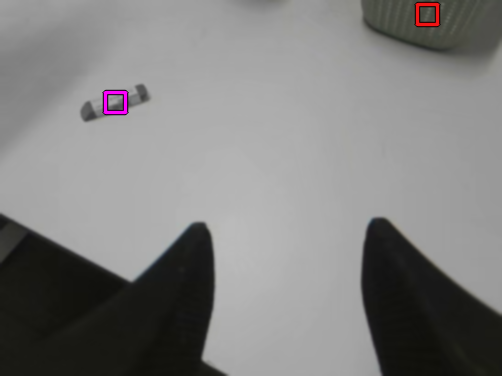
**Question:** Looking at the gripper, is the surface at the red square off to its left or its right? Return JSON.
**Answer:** {"result": "right"}

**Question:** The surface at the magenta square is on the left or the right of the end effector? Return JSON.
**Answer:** {"result": "left"}

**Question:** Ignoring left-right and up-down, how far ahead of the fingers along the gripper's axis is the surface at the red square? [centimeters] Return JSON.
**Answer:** {"result_cm": 39.0}

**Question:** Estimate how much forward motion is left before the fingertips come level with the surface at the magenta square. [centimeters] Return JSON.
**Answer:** {"result_cm": 32.8}

